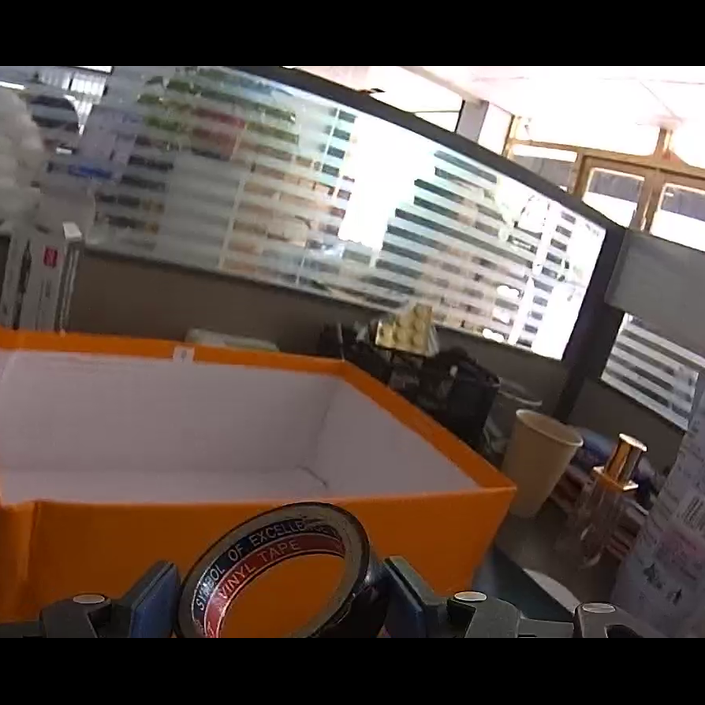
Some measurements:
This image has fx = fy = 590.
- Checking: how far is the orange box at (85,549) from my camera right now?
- That's 0.189 meters.
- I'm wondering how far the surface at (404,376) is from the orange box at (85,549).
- It's about 0.417 meters.
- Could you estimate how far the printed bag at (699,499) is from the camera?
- That's 0.398 meters.
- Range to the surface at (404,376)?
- 0.576 meters, roughly.
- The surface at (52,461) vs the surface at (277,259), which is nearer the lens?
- The surface at (52,461) is nearer.
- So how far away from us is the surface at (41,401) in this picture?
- Close to 0.344 meters.
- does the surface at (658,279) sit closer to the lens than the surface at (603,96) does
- yes
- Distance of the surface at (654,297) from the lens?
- I'd estimate 0.725 meters.
